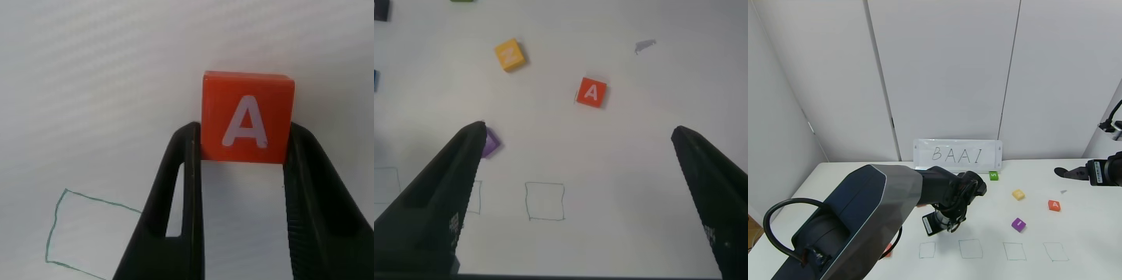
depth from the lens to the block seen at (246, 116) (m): 0.102
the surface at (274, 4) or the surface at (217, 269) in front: surface at (274, 4)
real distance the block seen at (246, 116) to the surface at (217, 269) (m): 0.072
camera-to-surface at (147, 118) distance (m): 0.118
